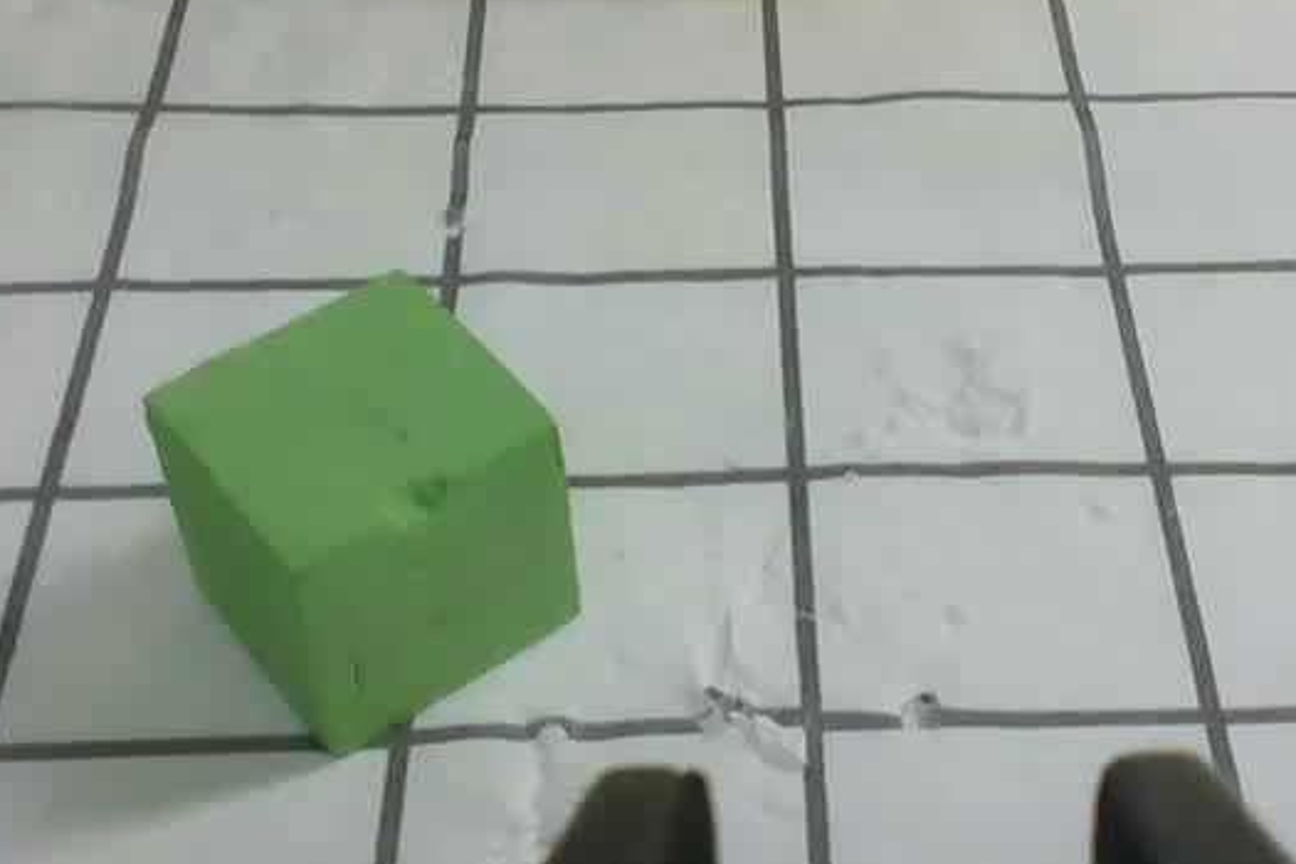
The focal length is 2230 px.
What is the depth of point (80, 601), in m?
0.273
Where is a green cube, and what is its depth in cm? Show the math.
Location: (361, 452)
Edges: (286, 323), (466, 683)
Apparent size = sqrt((466 - 286)**2 + (683 - 323)**2) = 402 px
Actual size ~ 4.7 cm
Distance = focal length * actual size / apparent size = 2230 * 4.7 / 402 = 26.1 cm
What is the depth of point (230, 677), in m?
0.265
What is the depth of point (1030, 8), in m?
0.366
